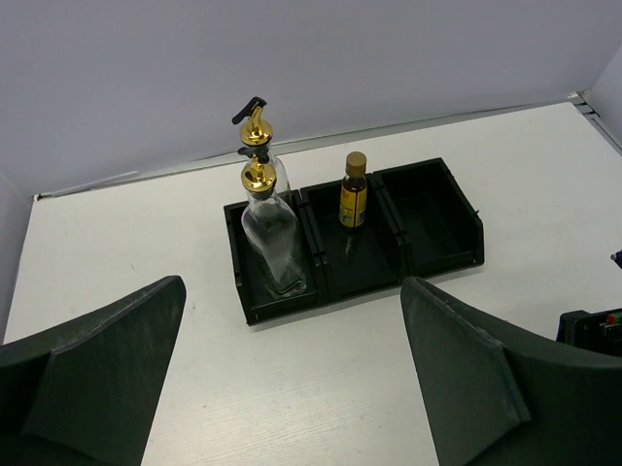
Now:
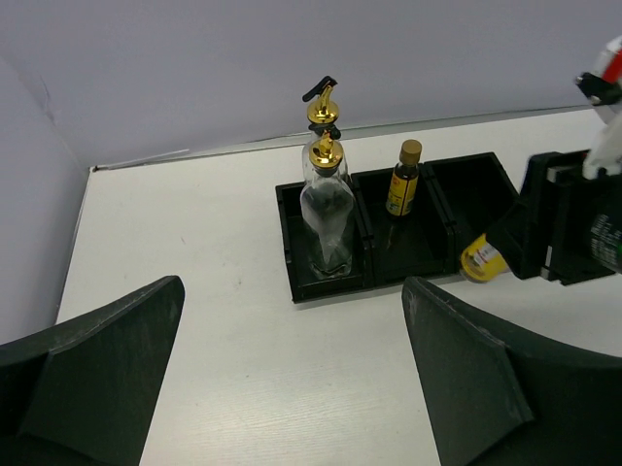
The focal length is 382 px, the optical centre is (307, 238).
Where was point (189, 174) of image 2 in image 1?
[137, 197]
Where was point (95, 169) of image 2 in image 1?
[39, 197]
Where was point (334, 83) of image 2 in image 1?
[264, 103]
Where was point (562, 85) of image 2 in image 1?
[504, 87]
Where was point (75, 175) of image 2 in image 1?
[16, 204]
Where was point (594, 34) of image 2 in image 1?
[528, 38]
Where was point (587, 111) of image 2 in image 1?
[532, 110]
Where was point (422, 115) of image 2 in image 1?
[372, 122]
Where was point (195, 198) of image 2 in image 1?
[145, 222]
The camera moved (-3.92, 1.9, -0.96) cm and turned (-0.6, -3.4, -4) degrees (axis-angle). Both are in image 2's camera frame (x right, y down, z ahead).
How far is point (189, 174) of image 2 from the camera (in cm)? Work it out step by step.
In image 1: (137, 197)
Lens distortion: small
Corrected for the turn = (137, 197) rotated by (0.6, 3.4, 4) degrees = (167, 183)
Parallax in x = 167 − 189 = -22 px
Pixels from centre = 167 − 307 = -140 px
Depth = (focal length × move right − pixels from centre × move ahead) ÷ parallax = (382 × (-3.92) − (-140) × (-0.96)) ÷ (-22) = (-1497.44 − 134.4) ÷ (-22) = -1631.84 ÷ (-22) = 74.2 cm
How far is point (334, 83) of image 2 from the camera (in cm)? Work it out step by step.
In image 1: (264, 103)
Lens distortion: small
Corrected for the turn = (264, 103) rotated by (0.6, 3.4, 4) degrees = (296, 97)
Parallax in x = 296 − 334 = -38 px
Pixels from centre = 296 − 307 = -11 px
Depth = (focal length × move right − pixels from centre × move ahead) ÷ parallax = (382 × (-3.92) − (-11) × (-0.96)) ÷ (-38) = (-1497.44 − 10.56) ÷ (-38) = -1508 ÷ (-38) = 39.7 cm
